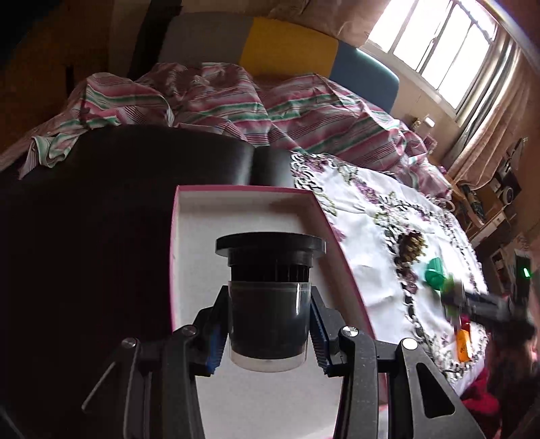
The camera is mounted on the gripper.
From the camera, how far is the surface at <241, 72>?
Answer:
The depth is 54.4 centimetres.
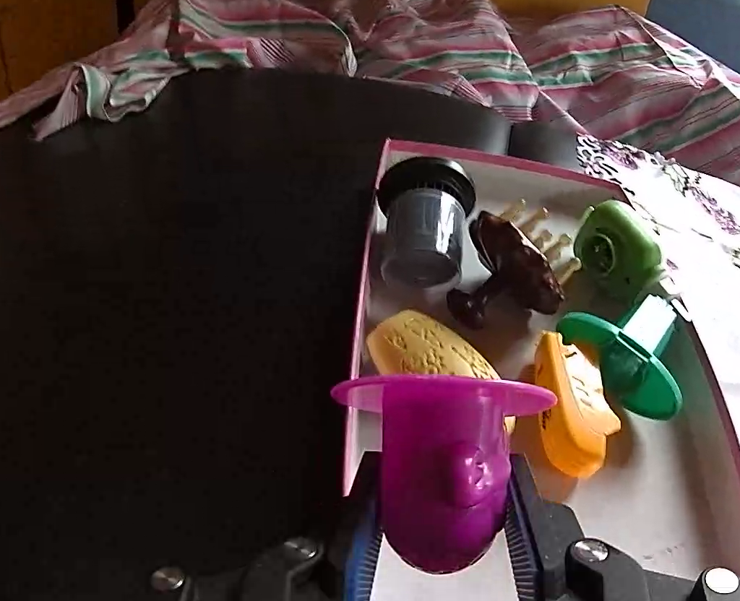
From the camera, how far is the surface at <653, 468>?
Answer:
The depth is 17.8 centimetres.
